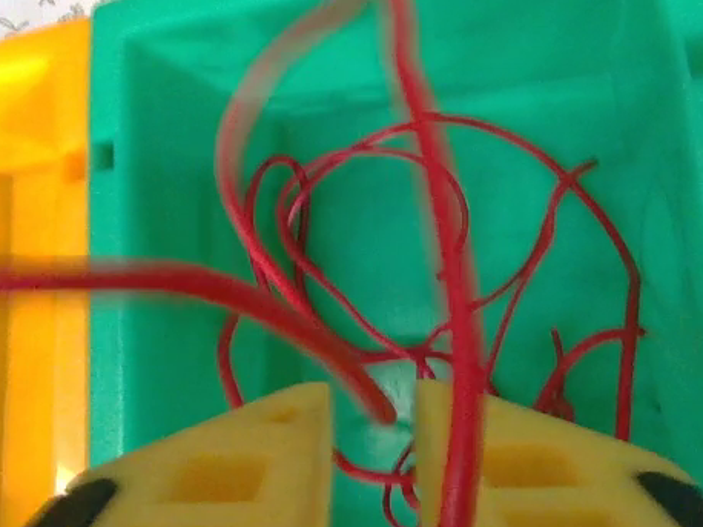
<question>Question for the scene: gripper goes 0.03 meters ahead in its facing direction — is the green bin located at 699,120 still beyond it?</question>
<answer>no</answer>
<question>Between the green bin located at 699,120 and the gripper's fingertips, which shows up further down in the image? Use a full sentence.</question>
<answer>The gripper's fingertips are further down in the image.</answer>
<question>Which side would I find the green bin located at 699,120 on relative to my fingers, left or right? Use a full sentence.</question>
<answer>Horizontally, the green bin located at 699,120 is offset from the gripper to the right.</answer>
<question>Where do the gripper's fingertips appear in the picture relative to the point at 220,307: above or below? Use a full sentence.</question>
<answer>The gripper's fingertips appear below the point at 220,307 in the picture.</answer>
